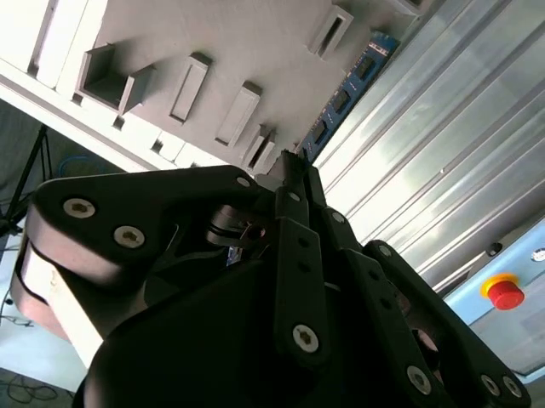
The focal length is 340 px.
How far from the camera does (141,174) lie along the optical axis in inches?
3.76

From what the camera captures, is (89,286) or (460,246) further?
(460,246)

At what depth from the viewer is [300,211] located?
11.9 centimetres

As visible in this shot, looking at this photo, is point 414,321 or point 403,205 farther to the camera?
point 403,205

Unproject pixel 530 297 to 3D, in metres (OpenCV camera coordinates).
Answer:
(0.283, 0.106, 0.364)

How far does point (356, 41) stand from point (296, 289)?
242 mm

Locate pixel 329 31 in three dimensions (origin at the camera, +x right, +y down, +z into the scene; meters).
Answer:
(0.043, -0.125, 0.245)

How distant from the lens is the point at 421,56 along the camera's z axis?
0.891ft

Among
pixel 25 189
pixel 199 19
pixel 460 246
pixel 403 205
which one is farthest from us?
pixel 25 189

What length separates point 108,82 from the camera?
27.6 centimetres

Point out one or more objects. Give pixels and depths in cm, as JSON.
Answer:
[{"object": "blue strip", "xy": [348, 89], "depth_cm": 15.2}, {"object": "grey tray", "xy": [255, 42], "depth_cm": 26.4}, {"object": "red button", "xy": [505, 294], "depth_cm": 32.2}]

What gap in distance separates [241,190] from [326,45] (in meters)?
0.18

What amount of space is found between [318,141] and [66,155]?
132.1cm

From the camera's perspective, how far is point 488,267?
0.33 metres

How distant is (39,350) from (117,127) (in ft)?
6.25

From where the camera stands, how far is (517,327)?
39.7 cm

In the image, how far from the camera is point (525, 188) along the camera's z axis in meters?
0.33

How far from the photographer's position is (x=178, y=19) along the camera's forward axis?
0.843ft
